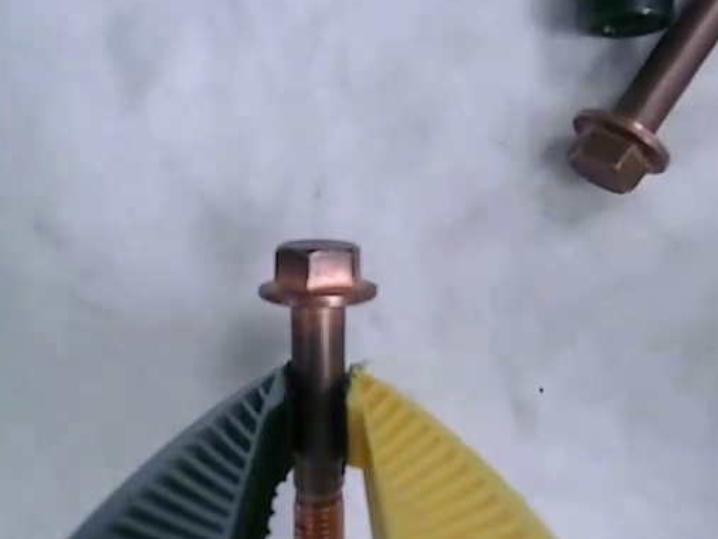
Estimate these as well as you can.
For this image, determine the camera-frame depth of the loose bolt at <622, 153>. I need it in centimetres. 12.6 centimeters
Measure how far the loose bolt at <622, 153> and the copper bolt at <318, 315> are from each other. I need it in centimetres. 6.7 centimeters
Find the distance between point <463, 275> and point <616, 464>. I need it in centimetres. 5.6 centimeters
